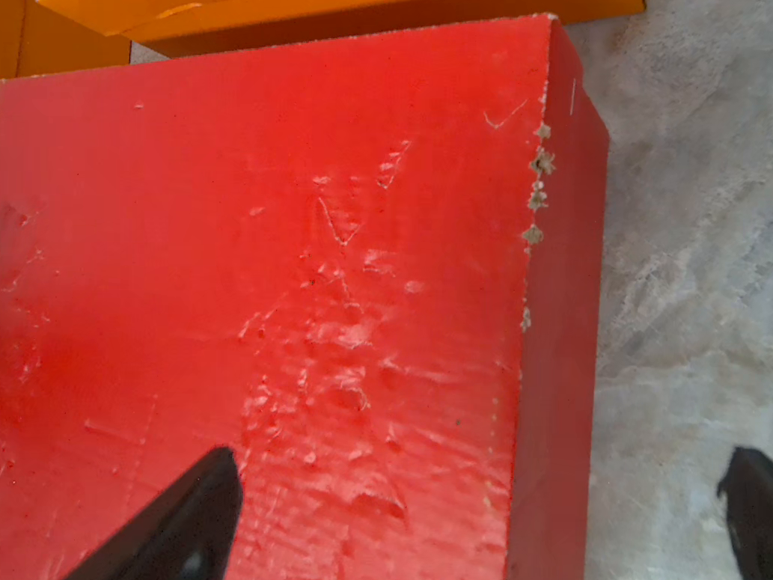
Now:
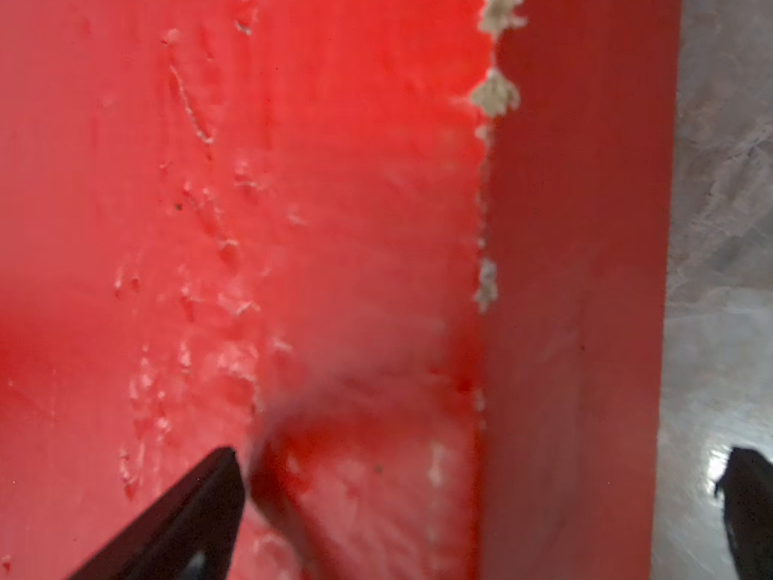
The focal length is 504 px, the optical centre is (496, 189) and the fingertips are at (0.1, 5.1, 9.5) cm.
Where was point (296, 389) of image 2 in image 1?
[398, 390]
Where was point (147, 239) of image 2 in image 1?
[278, 302]
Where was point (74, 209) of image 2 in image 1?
[206, 286]
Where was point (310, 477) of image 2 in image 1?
[403, 441]
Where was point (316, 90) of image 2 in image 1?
[431, 222]
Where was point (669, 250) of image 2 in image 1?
[598, 340]
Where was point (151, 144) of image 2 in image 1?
[293, 242]
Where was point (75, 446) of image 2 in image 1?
[166, 462]
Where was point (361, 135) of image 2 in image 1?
[458, 247]
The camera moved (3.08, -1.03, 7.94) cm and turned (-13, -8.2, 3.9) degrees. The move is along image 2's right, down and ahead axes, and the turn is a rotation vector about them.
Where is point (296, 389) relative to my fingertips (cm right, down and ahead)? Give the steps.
Match in image 1: (398, 390)
Lens distortion: small
With the camera's turn undone = (398, 390) rotated by (13, 8.2, -3.9) degrees = (484, 268)
Disparity in x = 484 - 296 = 188 px
Pixels from centre = 484 - 496 = -12 px
Depth = (focal length * move right - pixels from centre * move ahead) / disparity = (504 * 3.08 - (-12) * 7.94) / 188 = (1552.32 - (-95.28)) / 188 = 1647.6 / 188 = 8.8 cm
Right of the camera: about -3.5 cm
Down from the camera: about 3.2 cm
From the fingertips = (right, down, depth) - fingertips = (-3.5, 3.2, 8.8) - (0.1, 5.1, 9.5) = (-3.6, -1.9, -0.7) cm
Between the fingers? no
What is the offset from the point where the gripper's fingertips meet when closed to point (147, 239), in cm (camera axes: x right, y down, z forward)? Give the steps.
Match in image 1: (278, 302)
Lens distortion: small
With the camera's turn undone = (278, 302) rotated by (13, 8.2, -3.9) degrees = (367, 194)
Disparity in x = 367 - 147 = 220 px
Pixels from centre = 367 - 496 = -129 px
Depth = (focal length * move right - pixels from centre * move ahead) / disparity = (504 * 3.08 - (-129) * 7.94) / 220 = (1552.32 - (-1024.26)) / 220 = 2576.58 / 220 = 11.7 cm
Right of the camera = (x - centre x) * depth / focal length = (147 - 496) * 11.7 / 504 = -8.1 cm
Down from the camera = (y - centre y) * depth / focal length = (239 - 189) * 11.7 / 504 = 1.2 cm
From the fingertips = (right, down, depth) - fingertips = (-8.1, 1.2, 11.7) - (0.1, 5.1, 9.5) = (-8.2, -3.9, 2.2) cm
Between the fingers? no
